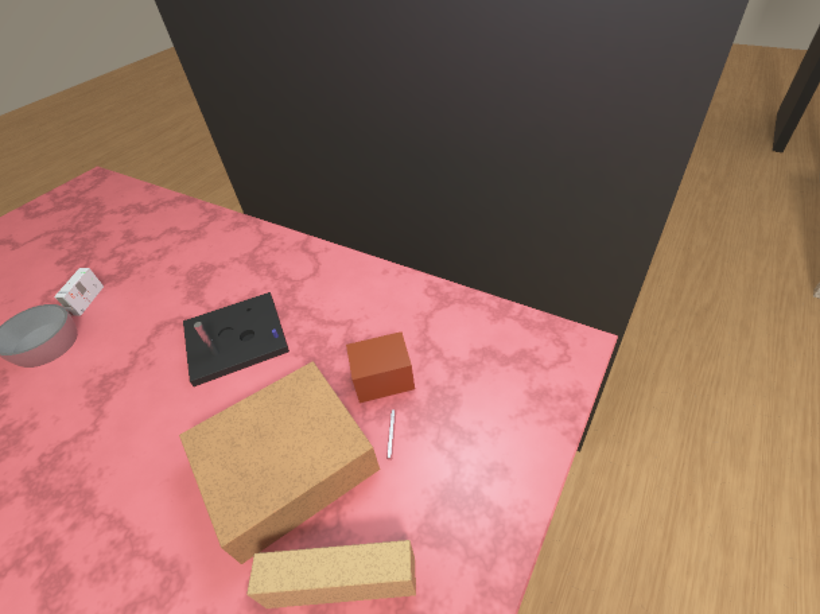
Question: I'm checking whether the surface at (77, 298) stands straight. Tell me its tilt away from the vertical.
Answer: 0 deg.

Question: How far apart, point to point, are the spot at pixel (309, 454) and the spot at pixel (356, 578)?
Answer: 128 mm.

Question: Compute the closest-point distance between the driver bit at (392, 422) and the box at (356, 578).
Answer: 102 mm.

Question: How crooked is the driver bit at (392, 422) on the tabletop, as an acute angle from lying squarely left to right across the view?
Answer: 87 deg.

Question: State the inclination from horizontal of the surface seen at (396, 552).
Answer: 0 deg.

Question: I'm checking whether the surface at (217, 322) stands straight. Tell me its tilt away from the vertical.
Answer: 89 deg.

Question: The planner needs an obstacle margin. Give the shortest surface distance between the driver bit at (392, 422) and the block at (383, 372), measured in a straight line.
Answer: 24 mm.

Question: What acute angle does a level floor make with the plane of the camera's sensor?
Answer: 45 deg.

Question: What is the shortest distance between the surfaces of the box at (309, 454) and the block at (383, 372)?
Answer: 24 mm.

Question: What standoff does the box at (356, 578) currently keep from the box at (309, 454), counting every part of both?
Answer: 23 mm.

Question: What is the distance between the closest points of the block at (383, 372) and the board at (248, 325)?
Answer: 97 mm.

